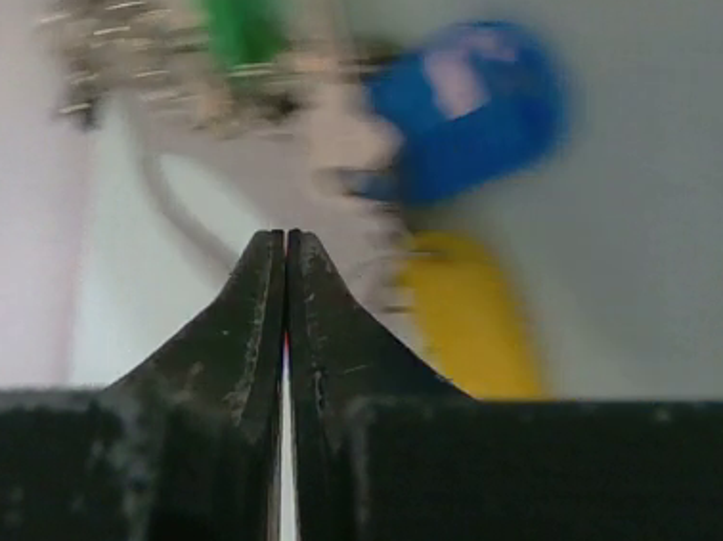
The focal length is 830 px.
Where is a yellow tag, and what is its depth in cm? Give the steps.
Pixel: (450, 278)
Edge pixels: (421, 338), (519, 302)
Span in the image = √((519 - 421)² + (338 - 302)²) = 104 px
Physical span ≈ 1.9 cm
Depth = focal length · physical span / span in the image = 830 · 1.9 / 104 = 15.2 cm
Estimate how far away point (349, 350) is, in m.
0.091
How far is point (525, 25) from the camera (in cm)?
11.7
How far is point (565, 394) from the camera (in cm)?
13.9
